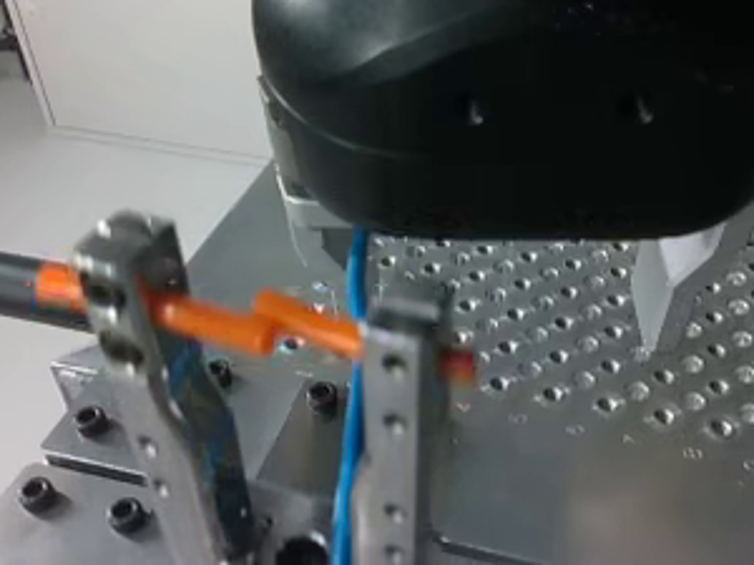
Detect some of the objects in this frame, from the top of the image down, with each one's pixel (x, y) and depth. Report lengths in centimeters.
orange crank rod: [275, 315]; 6.7 cm
black bolt: [119, 350]; 7.0 cm
black bolt: [219, 370]; 28.1 cm
black bolt: [322, 398]; 26.7 cm
black bolt: [91, 420]; 25.6 cm
black bolt: [36, 495]; 23.6 cm
black bolt: [126, 516]; 23.4 cm

